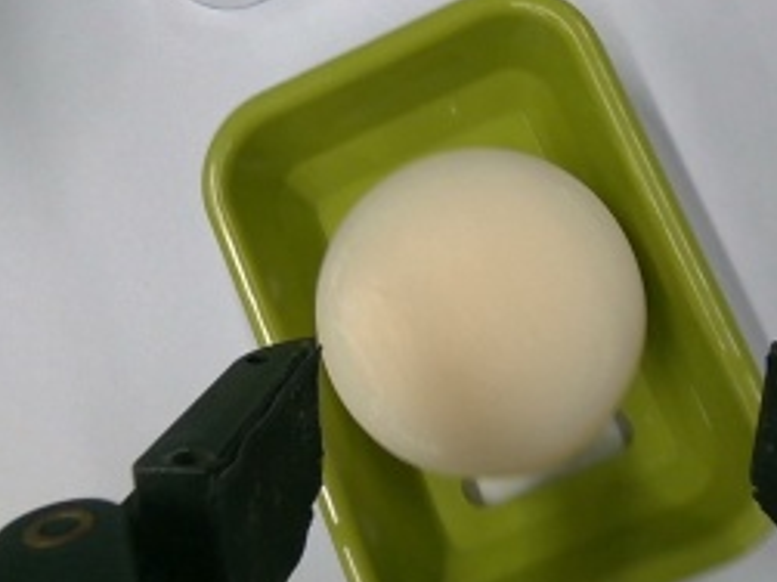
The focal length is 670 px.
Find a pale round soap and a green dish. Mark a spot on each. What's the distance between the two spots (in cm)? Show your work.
Pale round soap: pixel (481, 308), depth ≈ 12.8 cm
Green dish: pixel (472, 574), depth ≈ 15.3 cm
Difference in the image plane ≈ 6.0 cm
Depth difference = 15.3 − 12.8 = 2.5 cm
Distance = √(difference in the image plane² + depth difference²) = √(6.0² + 2.5²) = 6.5 cm
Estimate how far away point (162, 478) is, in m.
0.064
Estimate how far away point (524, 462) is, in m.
0.128
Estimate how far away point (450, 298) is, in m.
0.129
